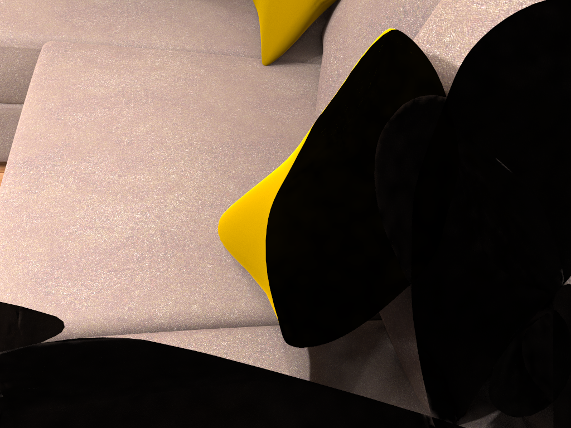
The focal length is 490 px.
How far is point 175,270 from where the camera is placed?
967 millimetres

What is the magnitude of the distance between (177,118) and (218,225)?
0.36m

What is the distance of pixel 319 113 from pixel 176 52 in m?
0.50

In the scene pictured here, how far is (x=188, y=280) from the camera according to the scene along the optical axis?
37.8 inches

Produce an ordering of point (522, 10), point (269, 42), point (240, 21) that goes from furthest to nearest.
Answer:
point (240, 21) > point (269, 42) > point (522, 10)

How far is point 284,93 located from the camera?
1487 mm

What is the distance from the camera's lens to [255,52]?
1656 mm

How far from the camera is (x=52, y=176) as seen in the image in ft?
3.52

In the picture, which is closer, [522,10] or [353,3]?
[522,10]

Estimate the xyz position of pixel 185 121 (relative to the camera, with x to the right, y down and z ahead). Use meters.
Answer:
(-0.26, -0.24, 1.26)

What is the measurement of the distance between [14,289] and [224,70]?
899mm

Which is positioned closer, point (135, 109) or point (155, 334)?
point (155, 334)

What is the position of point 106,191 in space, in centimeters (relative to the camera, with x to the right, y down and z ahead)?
(-38, -5, 106)

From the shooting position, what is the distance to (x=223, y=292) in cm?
96

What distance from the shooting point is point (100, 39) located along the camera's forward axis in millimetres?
1523

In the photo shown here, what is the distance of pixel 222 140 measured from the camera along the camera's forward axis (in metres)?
1.24

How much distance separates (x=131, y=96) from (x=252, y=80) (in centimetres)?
37

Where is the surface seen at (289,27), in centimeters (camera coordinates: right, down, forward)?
(1, -58, 153)

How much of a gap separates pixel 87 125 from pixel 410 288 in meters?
0.85

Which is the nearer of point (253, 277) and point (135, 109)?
point (253, 277)

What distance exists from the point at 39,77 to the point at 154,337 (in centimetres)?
86

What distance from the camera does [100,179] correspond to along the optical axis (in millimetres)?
1080

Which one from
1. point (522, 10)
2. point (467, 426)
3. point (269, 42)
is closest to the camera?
point (467, 426)
